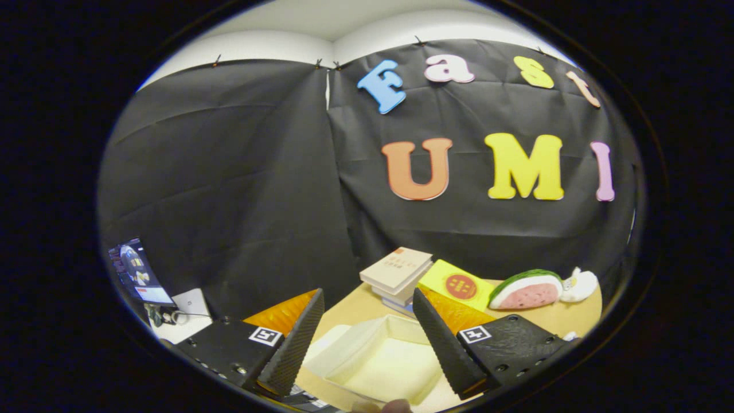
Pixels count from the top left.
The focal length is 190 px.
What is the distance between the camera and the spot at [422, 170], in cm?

Maybe 78.6cm.

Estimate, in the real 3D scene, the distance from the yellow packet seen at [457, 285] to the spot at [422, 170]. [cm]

That's roughly 56.3cm.

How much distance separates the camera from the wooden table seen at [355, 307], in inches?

Around 24.1in.

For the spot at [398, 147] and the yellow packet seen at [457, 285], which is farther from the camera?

The more distant is the spot at [398, 147].

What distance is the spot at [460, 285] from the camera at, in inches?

Estimated at 20.6in.

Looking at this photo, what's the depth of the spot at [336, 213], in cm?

Maybe 100.8cm.

